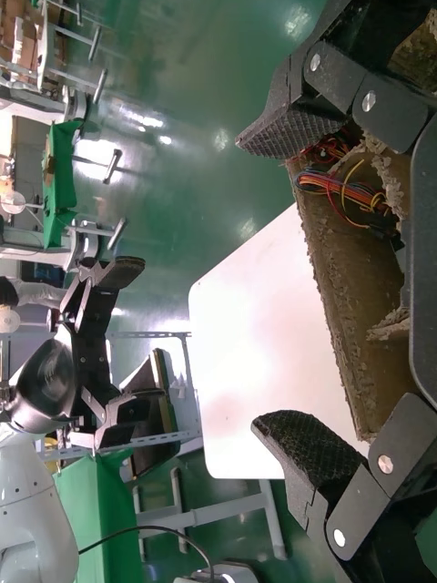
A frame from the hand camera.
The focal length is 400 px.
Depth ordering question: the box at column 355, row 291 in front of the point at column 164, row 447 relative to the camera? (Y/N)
Y
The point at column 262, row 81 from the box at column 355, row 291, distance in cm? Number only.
216.2
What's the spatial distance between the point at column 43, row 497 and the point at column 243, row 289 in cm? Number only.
67.4
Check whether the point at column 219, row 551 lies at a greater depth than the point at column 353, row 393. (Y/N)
Y
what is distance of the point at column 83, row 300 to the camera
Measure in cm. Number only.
31.8
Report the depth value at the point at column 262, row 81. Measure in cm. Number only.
226.9
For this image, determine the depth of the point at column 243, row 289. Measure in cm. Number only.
104.8
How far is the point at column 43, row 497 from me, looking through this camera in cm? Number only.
51.2
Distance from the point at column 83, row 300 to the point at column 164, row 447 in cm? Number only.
166.0
